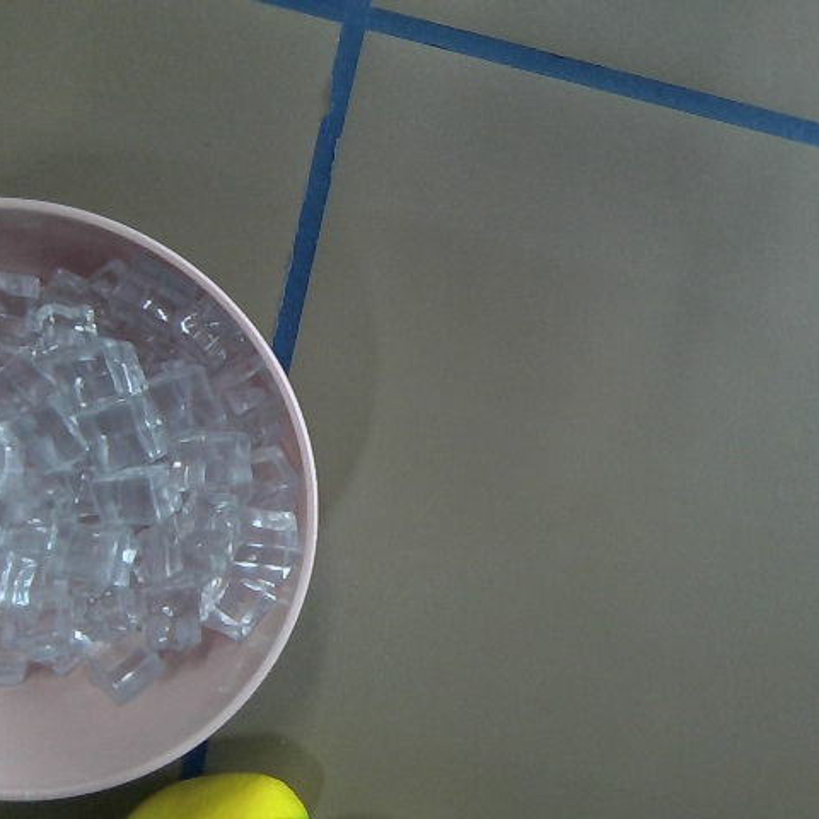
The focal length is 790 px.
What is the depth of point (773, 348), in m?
0.365
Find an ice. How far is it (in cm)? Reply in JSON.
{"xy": [137, 495], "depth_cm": 29.9}
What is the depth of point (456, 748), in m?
0.373
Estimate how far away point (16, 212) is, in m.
0.254
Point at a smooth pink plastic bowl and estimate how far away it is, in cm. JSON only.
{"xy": [46, 737], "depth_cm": 29.7}
